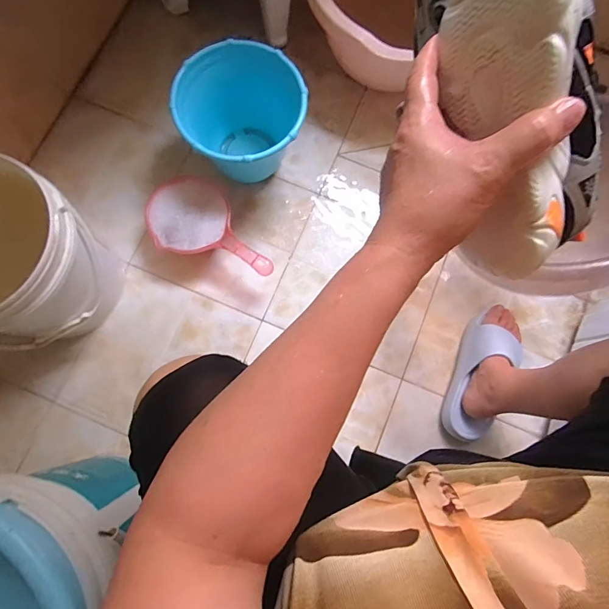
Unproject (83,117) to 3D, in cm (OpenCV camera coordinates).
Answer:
(-49.8, -42.0, 87.8)

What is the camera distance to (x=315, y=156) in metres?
0.86

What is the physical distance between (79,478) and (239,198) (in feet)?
1.91

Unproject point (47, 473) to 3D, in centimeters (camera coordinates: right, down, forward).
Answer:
(-35.2, 23.2, 53.6)

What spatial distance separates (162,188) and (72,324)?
30.2cm

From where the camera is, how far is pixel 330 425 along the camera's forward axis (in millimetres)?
227

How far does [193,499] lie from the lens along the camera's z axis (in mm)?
187

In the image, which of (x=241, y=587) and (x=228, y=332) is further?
(x=228, y=332)

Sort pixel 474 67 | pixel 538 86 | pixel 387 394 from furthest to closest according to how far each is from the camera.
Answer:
pixel 387 394
pixel 474 67
pixel 538 86

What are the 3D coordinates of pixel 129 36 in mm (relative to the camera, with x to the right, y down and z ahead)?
(-403, -618, 898)

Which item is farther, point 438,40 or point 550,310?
point 550,310

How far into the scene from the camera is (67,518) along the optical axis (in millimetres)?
422

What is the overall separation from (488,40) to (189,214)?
0.62 m

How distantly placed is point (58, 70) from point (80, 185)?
9.99 inches

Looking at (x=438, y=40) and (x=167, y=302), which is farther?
(x=167, y=302)

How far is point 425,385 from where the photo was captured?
76.1 centimetres

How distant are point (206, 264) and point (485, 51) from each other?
2.144 feet

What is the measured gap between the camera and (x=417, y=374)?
0.76 metres

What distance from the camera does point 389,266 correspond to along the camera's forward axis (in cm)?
21.4

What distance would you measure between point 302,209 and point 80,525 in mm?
648

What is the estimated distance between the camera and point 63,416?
29.43 inches

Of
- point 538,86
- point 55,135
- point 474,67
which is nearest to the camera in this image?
point 538,86

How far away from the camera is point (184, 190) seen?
76.0 cm
